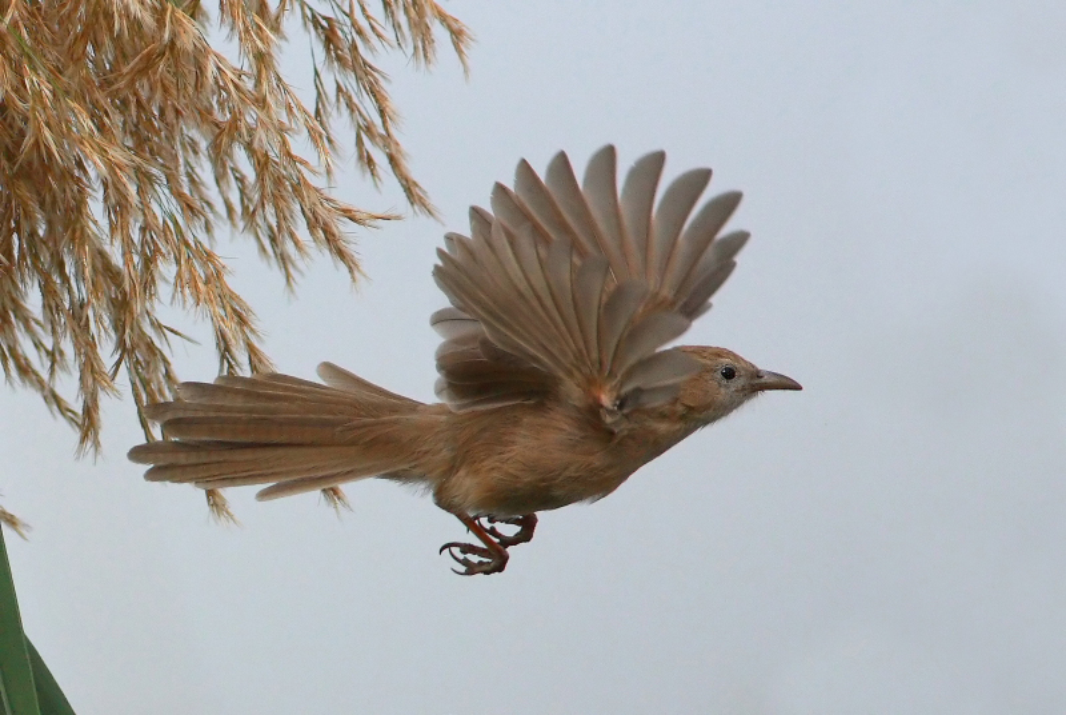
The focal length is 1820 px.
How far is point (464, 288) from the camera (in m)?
0.56
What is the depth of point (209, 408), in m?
0.62
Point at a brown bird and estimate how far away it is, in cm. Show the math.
Location: (508, 366)
Edge pixels: (145, 478), (742, 243)
Size in pixels = √((742 - 145)² + (478 - 243)²) = 642 px
Physical size ≈ 21.2 cm
Distance = focal length × physical size / size in pixels = 1820 × 21.2 / 642 = 60.1 cm
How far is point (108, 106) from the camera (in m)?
0.81
